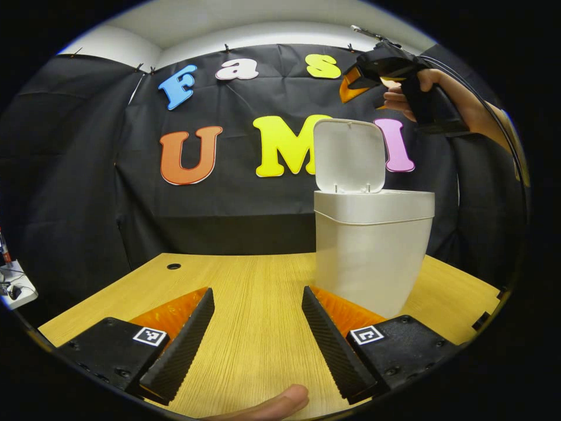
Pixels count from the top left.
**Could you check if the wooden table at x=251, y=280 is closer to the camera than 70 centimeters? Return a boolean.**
true

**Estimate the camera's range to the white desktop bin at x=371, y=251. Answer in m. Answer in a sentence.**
The range from the camera to the white desktop bin at x=371, y=251 is 0.235 meters.

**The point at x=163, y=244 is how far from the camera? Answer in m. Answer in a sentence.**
Seen from the camera, the point at x=163, y=244 lies at a depth of 0.677 meters.

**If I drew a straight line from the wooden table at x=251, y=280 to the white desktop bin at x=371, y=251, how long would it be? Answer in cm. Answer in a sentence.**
The direct distance between the wooden table at x=251, y=280 and the white desktop bin at x=371, y=251 works out to 35.8 centimeters.

